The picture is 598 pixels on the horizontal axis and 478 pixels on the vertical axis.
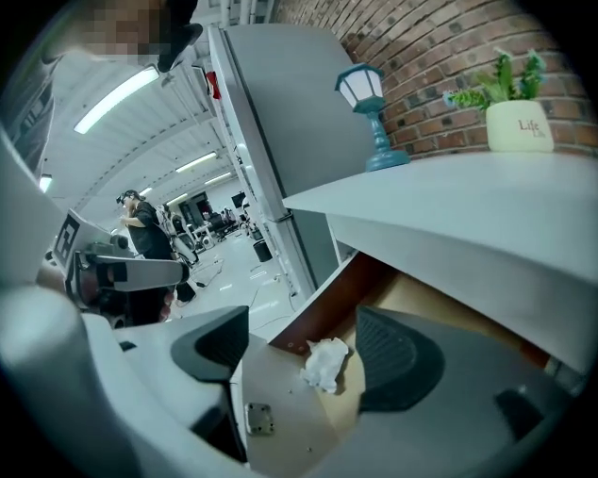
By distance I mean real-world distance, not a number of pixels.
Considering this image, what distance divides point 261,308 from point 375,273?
1.050 meters

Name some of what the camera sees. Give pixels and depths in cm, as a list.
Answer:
- drawer (413, 299): 20.1 cm
- wad (325, 363): 19.8 cm

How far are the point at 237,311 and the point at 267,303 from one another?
1172 mm

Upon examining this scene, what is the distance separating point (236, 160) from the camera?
2.558 feet

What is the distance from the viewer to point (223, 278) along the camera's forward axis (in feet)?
5.912

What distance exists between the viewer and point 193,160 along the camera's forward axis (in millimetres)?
3001

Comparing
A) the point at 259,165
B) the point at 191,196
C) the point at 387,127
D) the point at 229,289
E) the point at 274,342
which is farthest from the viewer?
the point at 191,196

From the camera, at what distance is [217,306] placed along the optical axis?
1.249m

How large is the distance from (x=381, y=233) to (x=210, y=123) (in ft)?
12.715

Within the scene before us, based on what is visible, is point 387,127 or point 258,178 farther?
point 387,127

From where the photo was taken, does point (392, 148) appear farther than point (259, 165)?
Yes

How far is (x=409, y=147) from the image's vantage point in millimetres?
436

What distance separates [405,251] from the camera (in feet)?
0.338

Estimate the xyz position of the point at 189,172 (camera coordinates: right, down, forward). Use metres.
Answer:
(-3.087, -1.884, 3.201)

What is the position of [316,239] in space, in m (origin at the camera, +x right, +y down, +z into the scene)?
(0.057, 0.003, 0.460)

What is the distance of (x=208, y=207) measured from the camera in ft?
11.955

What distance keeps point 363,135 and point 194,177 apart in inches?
176.28

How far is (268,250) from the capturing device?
6.185ft
